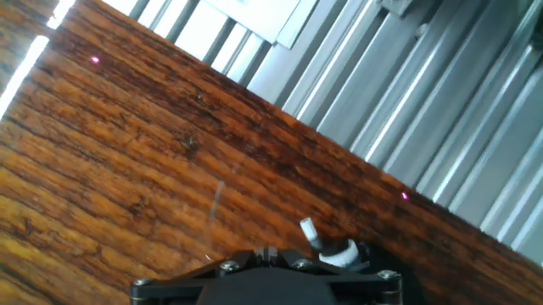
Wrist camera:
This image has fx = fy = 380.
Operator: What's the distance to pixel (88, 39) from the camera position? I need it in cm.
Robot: The distance between the lens and pixel (88, 39) is 35.0 cm.
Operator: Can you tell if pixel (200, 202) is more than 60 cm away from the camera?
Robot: No
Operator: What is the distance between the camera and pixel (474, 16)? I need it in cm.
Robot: The distance between the lens and pixel (474, 16) is 36.7 cm.
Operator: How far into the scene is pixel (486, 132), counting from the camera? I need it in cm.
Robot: The estimated depth of pixel (486, 132) from the camera is 37.1 cm.
